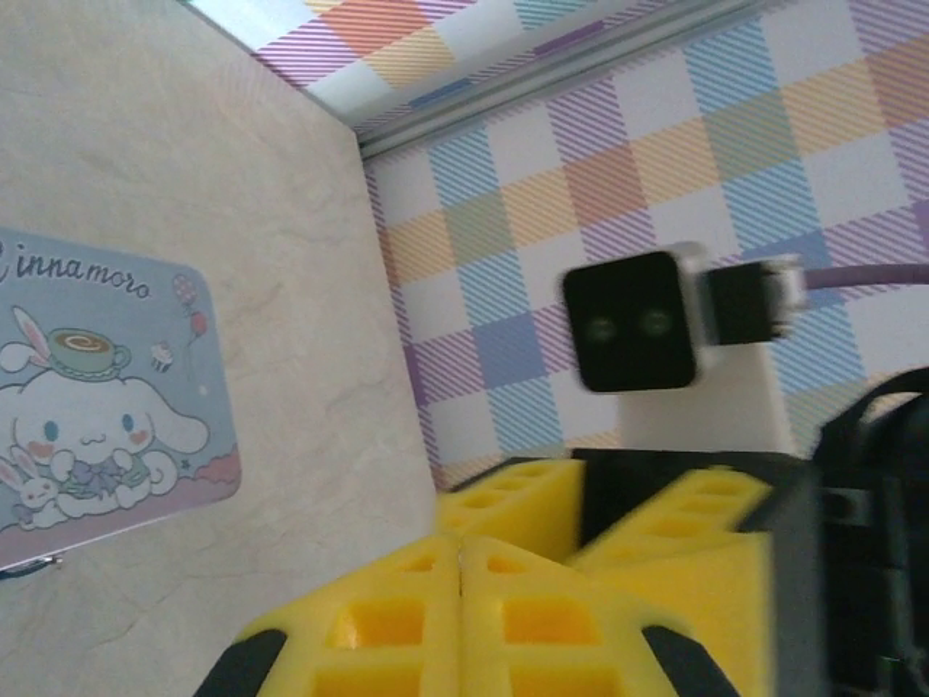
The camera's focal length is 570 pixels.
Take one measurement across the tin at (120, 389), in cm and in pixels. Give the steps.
Actual span ≈ 13.0 cm
Edges: (120, 253), (120, 532)
Span in pixels = 532 - 253 = 279 px
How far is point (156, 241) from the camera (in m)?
0.395
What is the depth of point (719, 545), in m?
0.098
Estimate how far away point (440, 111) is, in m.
0.774
